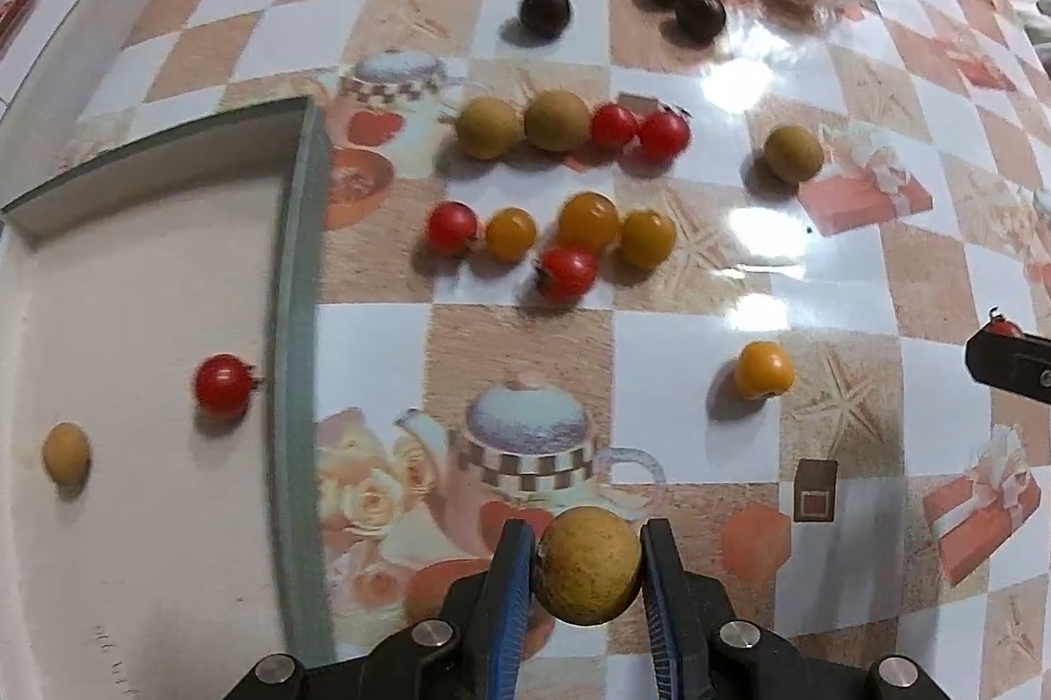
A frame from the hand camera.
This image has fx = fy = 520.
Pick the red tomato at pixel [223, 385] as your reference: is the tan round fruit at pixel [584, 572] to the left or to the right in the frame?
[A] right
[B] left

[A]

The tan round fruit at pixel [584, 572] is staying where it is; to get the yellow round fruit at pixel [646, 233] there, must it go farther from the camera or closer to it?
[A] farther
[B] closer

[B]

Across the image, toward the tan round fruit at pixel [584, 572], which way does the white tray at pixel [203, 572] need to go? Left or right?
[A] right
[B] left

[A]

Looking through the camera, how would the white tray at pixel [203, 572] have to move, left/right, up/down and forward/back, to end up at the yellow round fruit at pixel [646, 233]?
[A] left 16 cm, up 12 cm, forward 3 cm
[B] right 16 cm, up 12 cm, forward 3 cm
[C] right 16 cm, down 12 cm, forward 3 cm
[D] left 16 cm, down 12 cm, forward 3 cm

[B]

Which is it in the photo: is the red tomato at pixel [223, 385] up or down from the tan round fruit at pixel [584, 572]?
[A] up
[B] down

[A]

